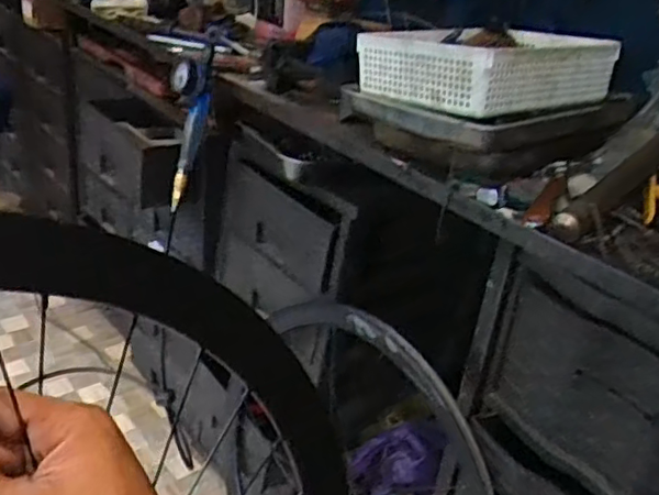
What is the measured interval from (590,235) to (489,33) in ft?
1.271

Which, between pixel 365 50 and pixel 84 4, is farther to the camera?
pixel 84 4

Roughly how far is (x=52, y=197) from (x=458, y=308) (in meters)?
1.654

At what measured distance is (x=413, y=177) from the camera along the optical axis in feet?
3.036

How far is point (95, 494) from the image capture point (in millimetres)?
291

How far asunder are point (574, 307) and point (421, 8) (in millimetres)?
783

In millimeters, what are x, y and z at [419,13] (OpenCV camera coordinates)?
(177, -460, 1340)

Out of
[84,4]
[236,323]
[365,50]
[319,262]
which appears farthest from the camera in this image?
[84,4]

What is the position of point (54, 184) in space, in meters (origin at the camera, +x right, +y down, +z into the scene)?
(-0.843, -0.193, 2.081)

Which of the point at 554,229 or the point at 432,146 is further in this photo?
the point at 432,146

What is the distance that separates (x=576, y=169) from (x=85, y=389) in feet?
4.547

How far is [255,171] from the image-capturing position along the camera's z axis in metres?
1.239

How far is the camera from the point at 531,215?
0.824 m

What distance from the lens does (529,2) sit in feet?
3.612

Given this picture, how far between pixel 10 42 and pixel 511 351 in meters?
2.028

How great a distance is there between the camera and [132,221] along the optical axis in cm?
170.9

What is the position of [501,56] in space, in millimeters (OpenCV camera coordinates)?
(212, -235, 836)

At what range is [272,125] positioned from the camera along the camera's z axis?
1.183 metres

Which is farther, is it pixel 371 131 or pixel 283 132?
pixel 283 132

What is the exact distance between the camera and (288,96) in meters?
1.226

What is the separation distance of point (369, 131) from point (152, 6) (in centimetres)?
80.8

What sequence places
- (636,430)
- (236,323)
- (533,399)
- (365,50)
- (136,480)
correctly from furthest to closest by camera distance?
(365,50) → (533,399) → (636,430) → (236,323) → (136,480)

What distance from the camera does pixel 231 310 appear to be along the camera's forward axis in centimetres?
42.6
